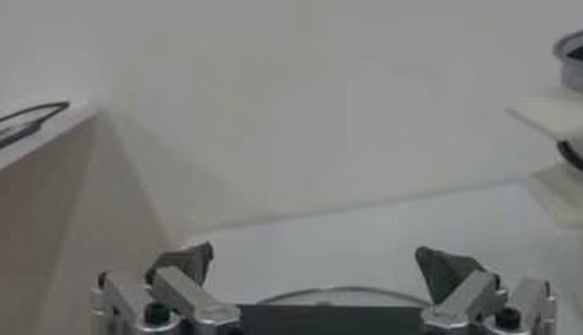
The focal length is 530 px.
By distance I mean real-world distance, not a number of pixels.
Measured point to point, the spot at (391, 139) and the spot at (23, 303) are 592 mm apart.
Measured point to point, the spot at (272, 230) and the spot at (431, 70) are 289 mm apart.
From the viewpoint of this photo, the spot at (399, 225) is 653 mm away.
A string stretched from the spot at (214, 149) to the spot at (399, 225) would measure 259 mm.
The spot at (23, 303) is at a depth of 811 mm.
The image puts the spot at (214, 149) at a depth of 713 mm.
From the viewpoint of this photo, the spot at (391, 139) is 693 mm away.
